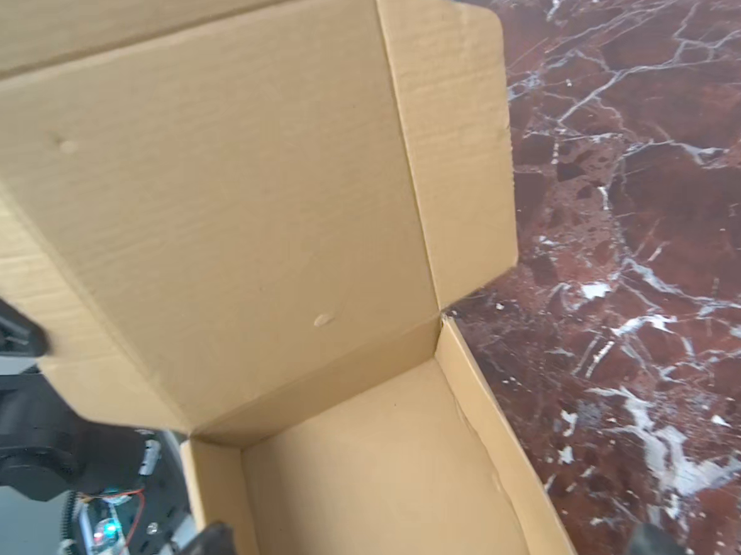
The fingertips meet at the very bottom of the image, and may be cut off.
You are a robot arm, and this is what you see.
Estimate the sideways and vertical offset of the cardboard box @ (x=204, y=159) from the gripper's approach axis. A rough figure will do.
left: 8 centimeters, up: 6 centimeters

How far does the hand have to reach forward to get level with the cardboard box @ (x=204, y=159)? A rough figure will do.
about 8 centimeters

